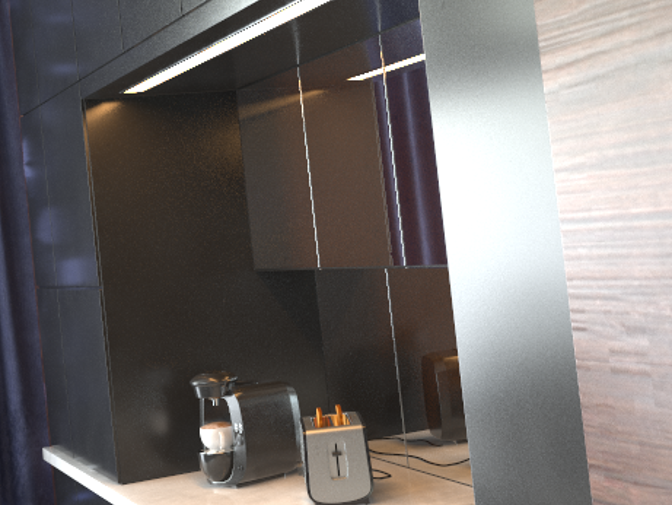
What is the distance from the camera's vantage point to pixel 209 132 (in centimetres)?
384

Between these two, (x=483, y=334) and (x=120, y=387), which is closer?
(x=483, y=334)

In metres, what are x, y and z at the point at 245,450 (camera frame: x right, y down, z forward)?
(-0.24, 0.52, 3.48)

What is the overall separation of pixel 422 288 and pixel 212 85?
882mm

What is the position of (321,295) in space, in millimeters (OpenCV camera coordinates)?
(-45, 129, 3943)

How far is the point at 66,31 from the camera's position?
3.76 m

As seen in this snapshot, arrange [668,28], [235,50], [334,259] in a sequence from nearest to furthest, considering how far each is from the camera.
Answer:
1. [668,28]
2. [235,50]
3. [334,259]

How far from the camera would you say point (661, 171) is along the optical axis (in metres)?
1.16

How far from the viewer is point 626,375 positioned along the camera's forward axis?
1243 mm

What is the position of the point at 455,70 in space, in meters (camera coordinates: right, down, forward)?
(0.16, -0.25, 1.74)

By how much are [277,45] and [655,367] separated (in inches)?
76.6

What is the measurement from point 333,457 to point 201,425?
0.61m

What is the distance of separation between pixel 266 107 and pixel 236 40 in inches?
33.2

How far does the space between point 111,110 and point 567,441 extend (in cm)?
240

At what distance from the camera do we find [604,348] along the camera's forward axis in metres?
1.27

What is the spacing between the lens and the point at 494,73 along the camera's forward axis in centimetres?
165

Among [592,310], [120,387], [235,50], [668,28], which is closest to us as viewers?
[668,28]

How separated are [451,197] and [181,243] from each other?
210 cm

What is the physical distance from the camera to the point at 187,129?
381 centimetres

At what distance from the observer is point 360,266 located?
3.20 m

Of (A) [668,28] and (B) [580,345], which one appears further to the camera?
(B) [580,345]

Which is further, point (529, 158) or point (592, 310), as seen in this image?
point (529, 158)

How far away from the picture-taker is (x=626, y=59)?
1183 mm
